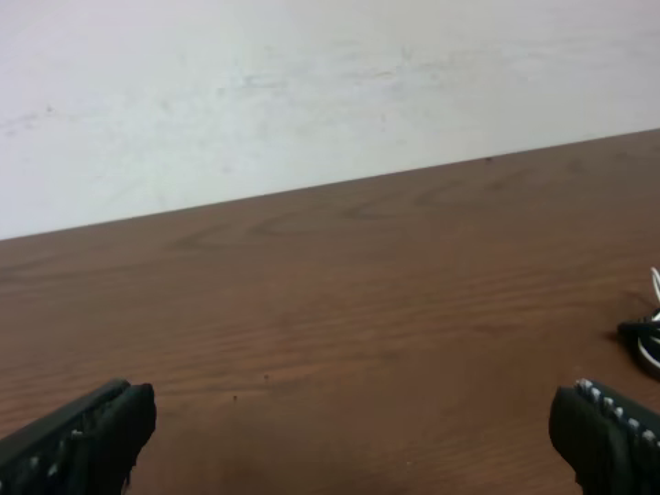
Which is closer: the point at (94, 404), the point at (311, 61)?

the point at (94, 404)

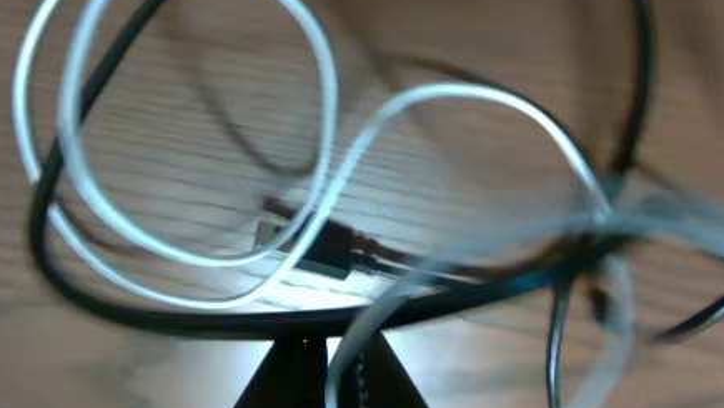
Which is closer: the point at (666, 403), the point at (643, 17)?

the point at (643, 17)

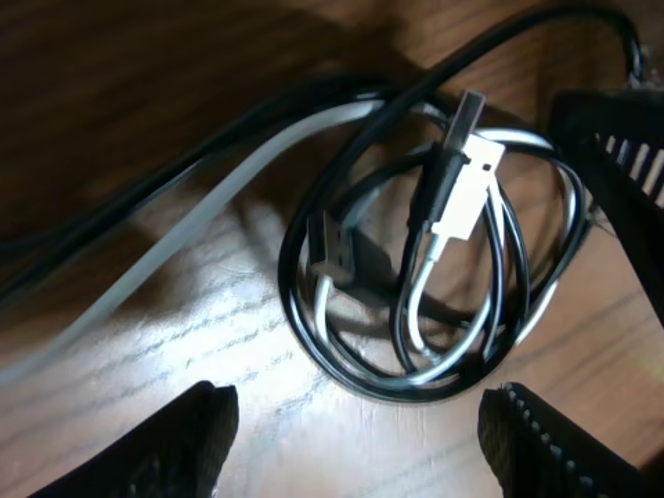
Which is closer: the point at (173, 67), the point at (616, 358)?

the point at (173, 67)

